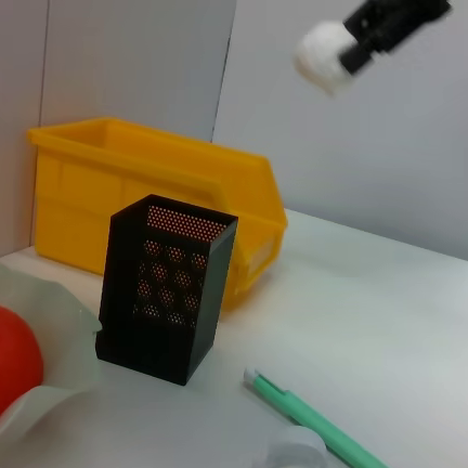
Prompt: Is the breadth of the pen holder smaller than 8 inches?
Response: Yep

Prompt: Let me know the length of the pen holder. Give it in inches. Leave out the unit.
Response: 5.1

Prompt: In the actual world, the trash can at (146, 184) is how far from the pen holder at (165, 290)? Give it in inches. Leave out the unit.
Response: 5.6

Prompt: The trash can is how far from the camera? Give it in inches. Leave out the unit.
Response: 22.0

